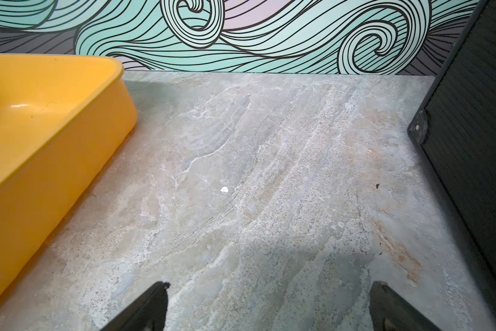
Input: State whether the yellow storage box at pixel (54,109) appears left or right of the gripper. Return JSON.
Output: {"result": "left"}
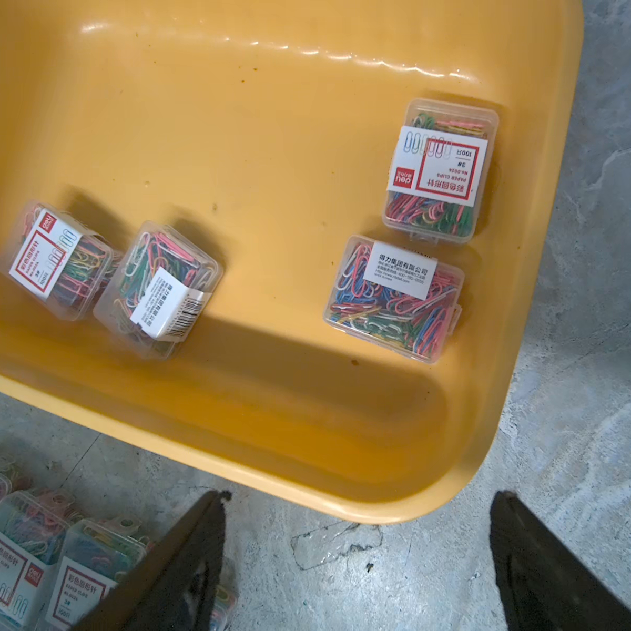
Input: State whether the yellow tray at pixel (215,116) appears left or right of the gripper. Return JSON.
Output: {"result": "left"}
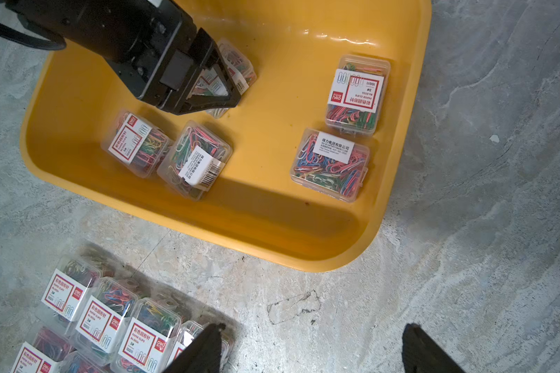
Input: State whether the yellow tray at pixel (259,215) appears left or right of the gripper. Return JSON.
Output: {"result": "left"}
